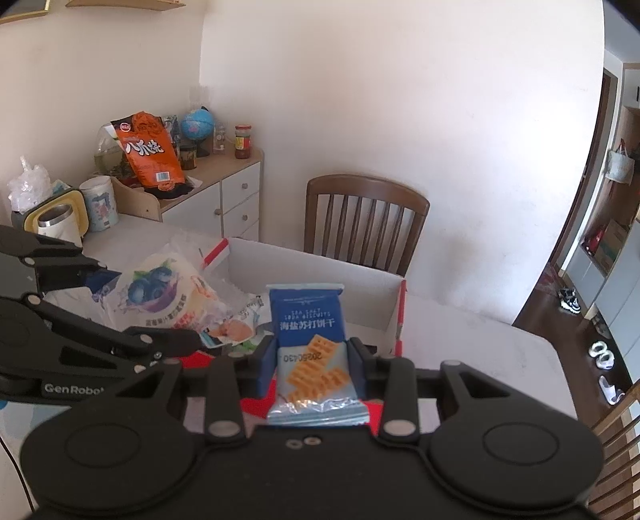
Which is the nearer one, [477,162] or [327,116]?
[477,162]

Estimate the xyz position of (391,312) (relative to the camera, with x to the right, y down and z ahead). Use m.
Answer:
(0.117, 0.058, 0.438)

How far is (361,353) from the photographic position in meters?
0.119

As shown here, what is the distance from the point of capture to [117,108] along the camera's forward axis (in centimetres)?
70.3

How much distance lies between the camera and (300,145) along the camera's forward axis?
107.8 cm

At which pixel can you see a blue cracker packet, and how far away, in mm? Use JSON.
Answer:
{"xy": [310, 340], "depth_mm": 147}

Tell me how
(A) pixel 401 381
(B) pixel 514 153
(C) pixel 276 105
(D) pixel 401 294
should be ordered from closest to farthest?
(A) pixel 401 381
(D) pixel 401 294
(B) pixel 514 153
(C) pixel 276 105

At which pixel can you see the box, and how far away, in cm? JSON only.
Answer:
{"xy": [320, 268], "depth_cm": 43.0}

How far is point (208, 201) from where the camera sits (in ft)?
2.893

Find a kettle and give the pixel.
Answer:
[56, 220]

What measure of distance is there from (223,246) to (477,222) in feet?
3.206

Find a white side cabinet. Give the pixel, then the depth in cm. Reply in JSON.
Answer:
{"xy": [224, 192], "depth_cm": 95.8}

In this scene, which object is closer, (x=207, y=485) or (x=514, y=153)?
(x=207, y=485)

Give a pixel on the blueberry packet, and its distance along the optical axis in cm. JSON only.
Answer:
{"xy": [164, 296], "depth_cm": 15.8}

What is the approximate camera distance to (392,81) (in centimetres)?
84.0

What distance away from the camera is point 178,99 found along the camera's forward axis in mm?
971

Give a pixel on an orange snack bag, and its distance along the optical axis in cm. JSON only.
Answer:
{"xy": [148, 156], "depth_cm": 64.0}

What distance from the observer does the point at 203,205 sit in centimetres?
86.5

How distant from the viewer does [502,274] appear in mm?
1085

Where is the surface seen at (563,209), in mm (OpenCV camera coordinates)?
(981, -253, 840)

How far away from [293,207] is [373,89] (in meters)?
0.588

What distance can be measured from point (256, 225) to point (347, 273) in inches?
36.80

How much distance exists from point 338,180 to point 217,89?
0.660 meters
